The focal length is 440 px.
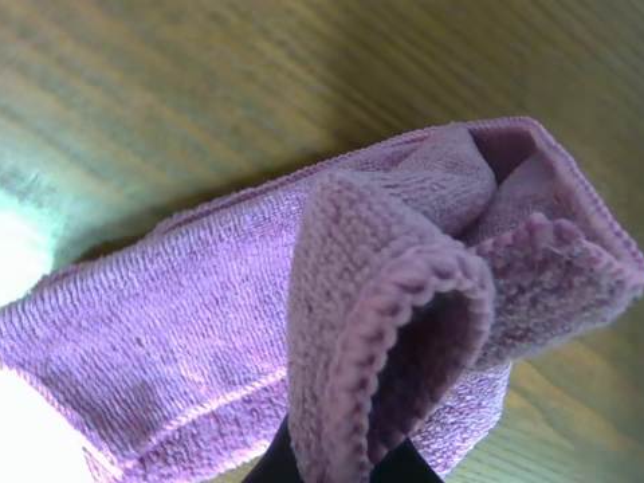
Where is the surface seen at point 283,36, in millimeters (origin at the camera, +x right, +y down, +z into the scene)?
(-14, -73, 154)

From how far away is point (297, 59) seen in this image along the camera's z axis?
157 mm

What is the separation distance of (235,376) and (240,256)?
4.4 centimetres

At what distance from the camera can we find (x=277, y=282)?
15.1cm

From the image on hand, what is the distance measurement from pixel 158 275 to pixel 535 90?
16.3 cm

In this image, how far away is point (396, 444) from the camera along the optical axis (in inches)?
2.39

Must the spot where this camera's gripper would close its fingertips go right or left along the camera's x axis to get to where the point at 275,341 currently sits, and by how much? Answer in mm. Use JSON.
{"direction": "left", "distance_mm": 19}

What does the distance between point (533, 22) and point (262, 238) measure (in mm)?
136

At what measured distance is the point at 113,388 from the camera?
14.5cm

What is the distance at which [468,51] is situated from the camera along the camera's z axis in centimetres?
16.7

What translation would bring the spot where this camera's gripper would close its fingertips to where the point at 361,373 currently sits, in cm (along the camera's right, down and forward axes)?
(0.3, -1.5, -3.2)

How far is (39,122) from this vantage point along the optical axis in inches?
5.81

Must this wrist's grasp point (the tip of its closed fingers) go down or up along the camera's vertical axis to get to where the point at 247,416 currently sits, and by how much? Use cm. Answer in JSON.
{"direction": "down", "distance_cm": 2.9}

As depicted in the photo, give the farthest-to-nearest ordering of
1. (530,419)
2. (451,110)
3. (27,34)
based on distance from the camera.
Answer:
(530,419)
(451,110)
(27,34)

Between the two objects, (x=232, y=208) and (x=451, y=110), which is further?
(x=451, y=110)

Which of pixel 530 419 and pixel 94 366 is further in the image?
pixel 530 419

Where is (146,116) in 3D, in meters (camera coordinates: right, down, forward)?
(-0.061, -0.044, 0.153)

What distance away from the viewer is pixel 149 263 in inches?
5.69

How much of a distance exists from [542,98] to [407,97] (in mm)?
60

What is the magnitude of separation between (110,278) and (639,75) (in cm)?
22.5

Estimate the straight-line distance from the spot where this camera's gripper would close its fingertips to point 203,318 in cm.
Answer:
7.0

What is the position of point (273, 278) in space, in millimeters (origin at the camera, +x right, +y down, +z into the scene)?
(-17, 13, 150)

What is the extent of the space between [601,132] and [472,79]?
67mm

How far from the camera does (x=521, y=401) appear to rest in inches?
8.43

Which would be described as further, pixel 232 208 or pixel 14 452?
pixel 14 452

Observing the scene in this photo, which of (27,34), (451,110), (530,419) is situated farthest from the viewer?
(530,419)

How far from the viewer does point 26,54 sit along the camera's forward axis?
14.2 centimetres
